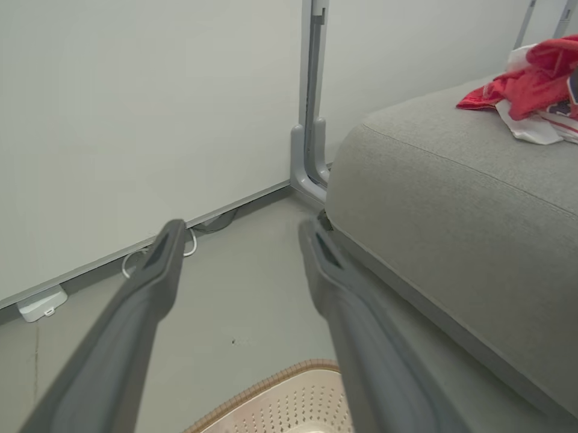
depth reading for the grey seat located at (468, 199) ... 40.9 centimetres.
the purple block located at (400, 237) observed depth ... Not visible.
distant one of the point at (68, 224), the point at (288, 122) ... The point at (288, 122).
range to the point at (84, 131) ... 47.4 centimetres.
